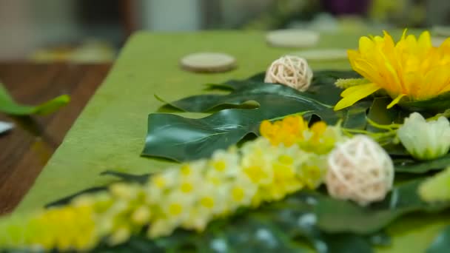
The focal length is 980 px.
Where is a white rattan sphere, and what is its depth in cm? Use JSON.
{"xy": [360, 171], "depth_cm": 45.0}
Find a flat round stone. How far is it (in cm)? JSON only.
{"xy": [322, 54], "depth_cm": 72.3}
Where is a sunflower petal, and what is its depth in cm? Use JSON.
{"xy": [355, 95], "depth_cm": 54.1}
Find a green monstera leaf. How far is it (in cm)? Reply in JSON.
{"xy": [244, 120], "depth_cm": 54.8}
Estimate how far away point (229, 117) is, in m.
0.548
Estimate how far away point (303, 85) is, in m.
0.599
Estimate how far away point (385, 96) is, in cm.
55.5
